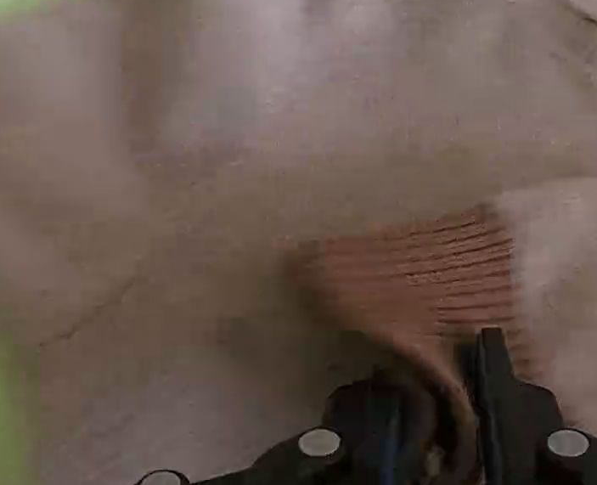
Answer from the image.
At what distance from the camera does the surface at [566, 100] appear (cm)? 20.2 centimetres
At what distance from the camera does the surface at [520, 69] appear (cm)? 20.7 centimetres
At what distance from the camera does the surface at [442, 437] appear (cm)? 10.0 centimetres
At what distance from the camera does the surface at [225, 207] appear (cm)? 16.7 centimetres
